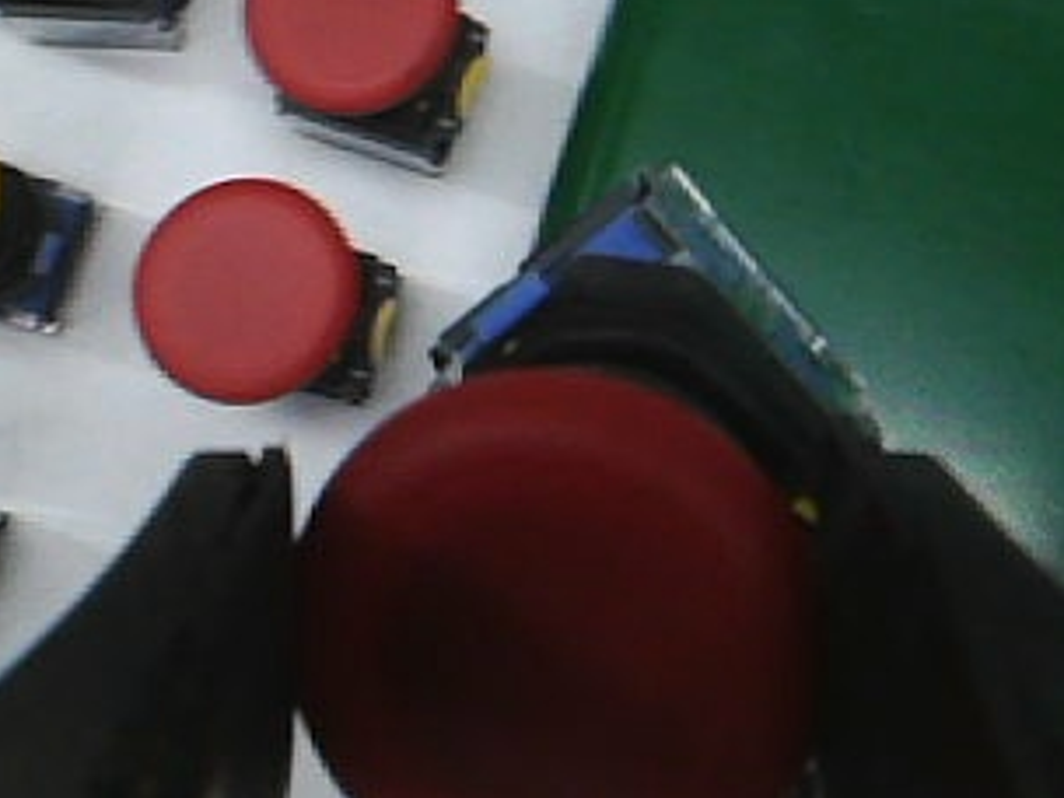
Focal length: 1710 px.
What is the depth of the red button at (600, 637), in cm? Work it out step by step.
Actual size ≈ 3.5 cm
Opposite edges: (302, 637), (810, 637)
Size in the image = 810 − 302 = 508 px
Distance = focal length × actual size / size in the image = 1710 × 3.5 / 508 = 11.8 cm
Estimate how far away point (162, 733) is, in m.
0.09
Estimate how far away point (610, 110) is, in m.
0.30
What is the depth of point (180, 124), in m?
0.37
